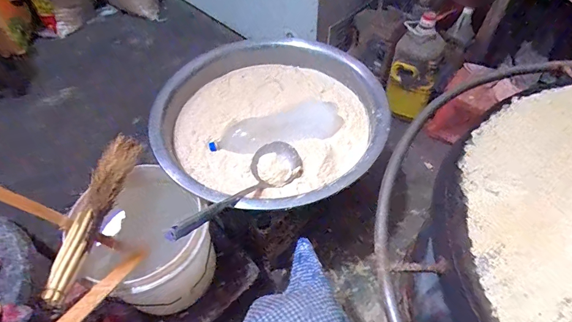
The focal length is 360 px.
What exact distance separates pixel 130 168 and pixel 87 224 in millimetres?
141

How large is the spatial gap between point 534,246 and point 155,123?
2.413 feet

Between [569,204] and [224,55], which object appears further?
[224,55]

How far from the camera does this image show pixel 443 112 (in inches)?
47.04

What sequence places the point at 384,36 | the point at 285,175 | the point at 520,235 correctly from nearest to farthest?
the point at 520,235, the point at 285,175, the point at 384,36

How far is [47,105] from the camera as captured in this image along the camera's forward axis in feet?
4.945

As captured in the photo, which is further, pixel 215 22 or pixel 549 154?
pixel 215 22

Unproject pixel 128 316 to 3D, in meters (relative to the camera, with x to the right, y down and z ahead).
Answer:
(-0.332, 0.327, 0.753)

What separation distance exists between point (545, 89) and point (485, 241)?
13.33 inches

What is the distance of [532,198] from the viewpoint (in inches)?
19.51

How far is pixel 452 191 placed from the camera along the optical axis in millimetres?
509

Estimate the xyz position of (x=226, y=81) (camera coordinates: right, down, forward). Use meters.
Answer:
(-0.165, -0.220, 0.991)

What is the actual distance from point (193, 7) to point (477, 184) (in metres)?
1.508

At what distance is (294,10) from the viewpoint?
1.510m

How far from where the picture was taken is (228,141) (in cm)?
83.3

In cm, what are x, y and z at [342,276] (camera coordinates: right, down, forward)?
(15.3, 31.6, 97.9)

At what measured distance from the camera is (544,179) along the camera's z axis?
1.682ft

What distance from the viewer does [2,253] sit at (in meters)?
0.569

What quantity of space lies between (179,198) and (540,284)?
631mm

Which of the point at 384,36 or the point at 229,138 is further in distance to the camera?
the point at 384,36

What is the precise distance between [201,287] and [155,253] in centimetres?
17.6

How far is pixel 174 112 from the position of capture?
866 mm

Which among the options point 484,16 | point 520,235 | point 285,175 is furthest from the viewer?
point 484,16
